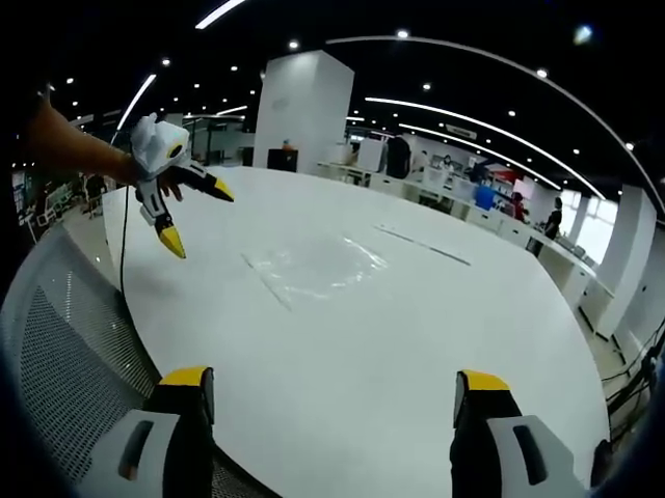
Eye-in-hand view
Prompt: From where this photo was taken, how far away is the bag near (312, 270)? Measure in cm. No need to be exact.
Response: 34

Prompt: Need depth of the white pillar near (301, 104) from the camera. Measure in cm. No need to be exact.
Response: 198

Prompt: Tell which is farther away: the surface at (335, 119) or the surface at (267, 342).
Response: surface at (335, 119)

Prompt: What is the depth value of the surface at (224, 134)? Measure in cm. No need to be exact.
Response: 342

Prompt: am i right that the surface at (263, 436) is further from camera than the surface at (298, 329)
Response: No

